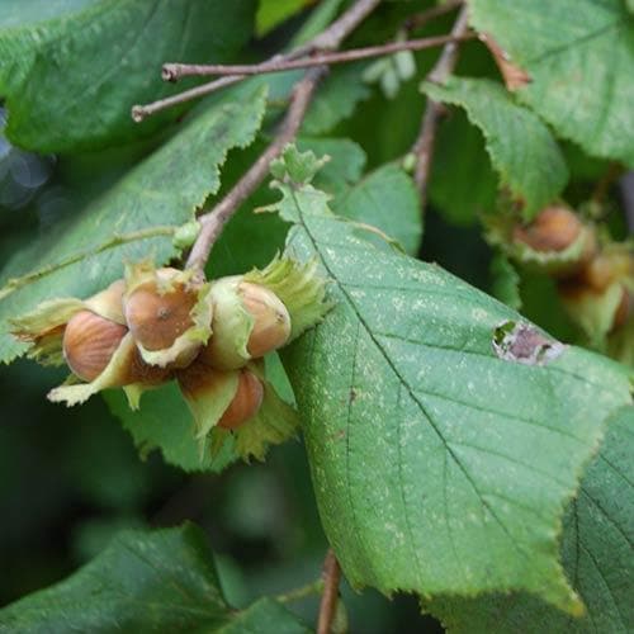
Query: Is the hazelnut @ (x=166, y=315) more than 40 mm in width? Yes or no?
Result: no
Query: Please tell me the depth of the hazelnut @ (x=166, y=315) as seen from the camera. Use a full sentence.
Result: The hazelnut @ (x=166, y=315) is at a depth of 391 mm.
Query: In this picture, how far from the camera is the bare twig @ (x=308, y=61)? Use a full sentence.
Result: The distance from the camera to the bare twig @ (x=308, y=61) is 508 mm.
Query: How far should the jaws open to grab the brown nut @ (x=159, y=312)? Use a full sentence.
Result: Edge to edge, the brown nut @ (x=159, y=312) spans 18 mm.
